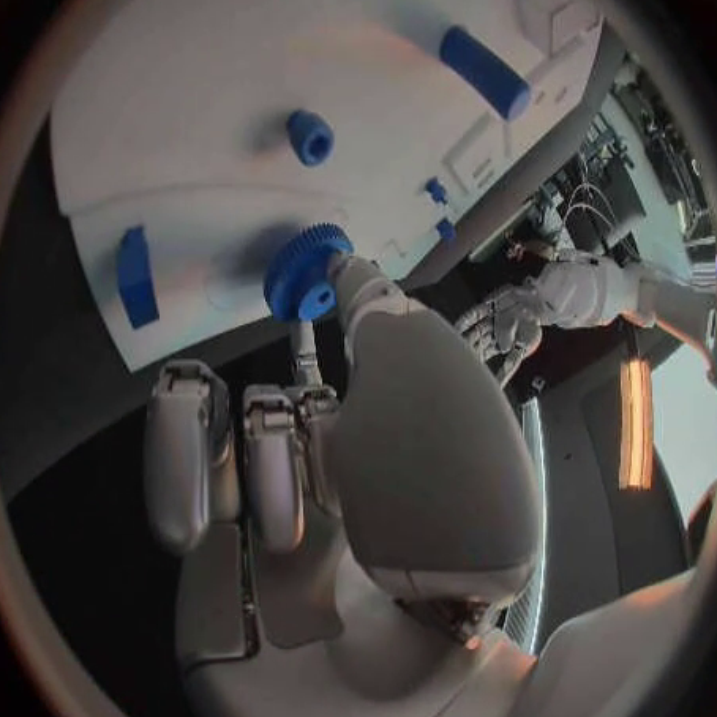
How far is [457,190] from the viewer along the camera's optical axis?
204mm

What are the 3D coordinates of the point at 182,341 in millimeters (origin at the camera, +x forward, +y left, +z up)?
(122, 127, 10)

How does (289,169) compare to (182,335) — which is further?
(182,335)

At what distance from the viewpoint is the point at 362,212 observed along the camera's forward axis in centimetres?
15.1

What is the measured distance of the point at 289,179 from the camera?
0.088m

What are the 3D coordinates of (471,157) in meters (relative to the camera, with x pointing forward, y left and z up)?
(0.144, -0.102, 0.145)

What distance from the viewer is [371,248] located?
0.211 meters

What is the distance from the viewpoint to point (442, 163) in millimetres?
146

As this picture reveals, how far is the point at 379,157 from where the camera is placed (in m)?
0.108

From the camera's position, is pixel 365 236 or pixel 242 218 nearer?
pixel 242 218

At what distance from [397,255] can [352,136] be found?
0.640 feet

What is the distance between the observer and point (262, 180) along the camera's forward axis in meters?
0.079

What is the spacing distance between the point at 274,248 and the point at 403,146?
99 mm

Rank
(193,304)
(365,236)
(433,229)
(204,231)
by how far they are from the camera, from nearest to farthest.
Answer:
(204,231)
(193,304)
(365,236)
(433,229)

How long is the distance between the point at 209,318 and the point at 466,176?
252 millimetres

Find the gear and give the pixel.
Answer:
[308,272]

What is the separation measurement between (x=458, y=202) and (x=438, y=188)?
0.354 feet

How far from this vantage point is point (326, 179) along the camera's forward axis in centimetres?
10.2
